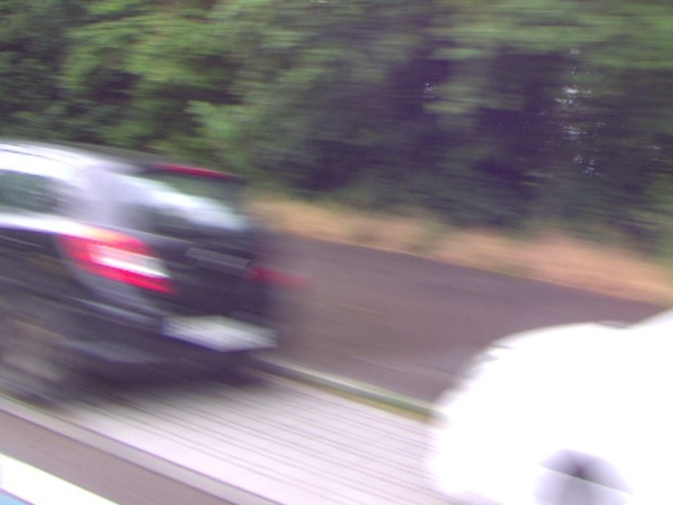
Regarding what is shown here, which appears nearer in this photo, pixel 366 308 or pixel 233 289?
pixel 233 289

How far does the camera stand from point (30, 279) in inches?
214

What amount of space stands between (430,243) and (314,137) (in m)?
3.48

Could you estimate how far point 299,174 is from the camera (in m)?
15.9

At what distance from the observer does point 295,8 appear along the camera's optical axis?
11620 mm

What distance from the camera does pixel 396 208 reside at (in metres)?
13.7

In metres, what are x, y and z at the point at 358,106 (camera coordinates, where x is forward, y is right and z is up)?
(13.25, 0.35, 2.09)

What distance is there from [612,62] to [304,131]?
5330 mm

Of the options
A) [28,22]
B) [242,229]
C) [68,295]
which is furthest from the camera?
[28,22]

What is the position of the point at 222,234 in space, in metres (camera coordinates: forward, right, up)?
(5.71, -0.68, 0.11)

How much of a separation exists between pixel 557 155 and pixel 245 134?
5572mm

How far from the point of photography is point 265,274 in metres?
6.16

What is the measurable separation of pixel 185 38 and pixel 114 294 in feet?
39.1

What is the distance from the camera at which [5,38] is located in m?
18.9

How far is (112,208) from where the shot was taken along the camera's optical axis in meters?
5.34

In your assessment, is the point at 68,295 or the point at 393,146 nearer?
the point at 68,295

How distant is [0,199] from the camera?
709 centimetres

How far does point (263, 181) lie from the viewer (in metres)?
15.9

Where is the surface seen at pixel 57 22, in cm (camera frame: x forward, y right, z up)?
(2078, -609, 496)

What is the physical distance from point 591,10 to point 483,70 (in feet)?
4.84

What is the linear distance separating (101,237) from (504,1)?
6443mm

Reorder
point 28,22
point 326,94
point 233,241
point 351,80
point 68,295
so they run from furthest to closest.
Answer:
point 28,22
point 351,80
point 326,94
point 233,241
point 68,295
